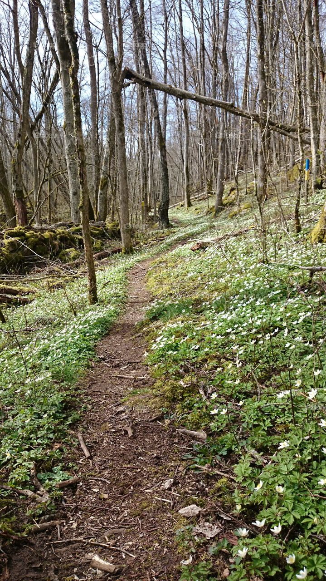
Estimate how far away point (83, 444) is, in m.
3.320
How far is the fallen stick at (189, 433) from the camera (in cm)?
314.5
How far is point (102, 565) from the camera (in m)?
2.186
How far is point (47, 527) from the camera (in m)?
2.467
